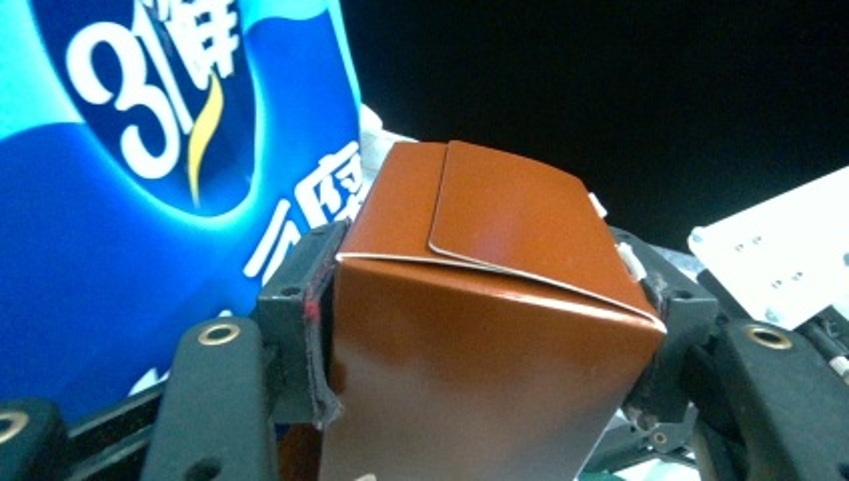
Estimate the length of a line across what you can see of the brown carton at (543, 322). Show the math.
Actual size: about 5.5 cm
Opposite edges: (334, 305), (664, 332)
Apparent size = sqrt((664 - 334)^2 + (332 - 305)^2) = 331 px
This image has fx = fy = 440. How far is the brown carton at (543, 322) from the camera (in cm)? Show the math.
Depth = focal length * actual size / apparent size = 440 * 5.5 / 331 = 7.3 cm
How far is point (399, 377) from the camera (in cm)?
8.0
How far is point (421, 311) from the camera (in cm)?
7.3
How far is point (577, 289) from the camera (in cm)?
7.4
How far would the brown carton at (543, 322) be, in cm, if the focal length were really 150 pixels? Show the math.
Depth = focal length * actual size / apparent size = 150 * 5.5 / 331 = 2.5 cm
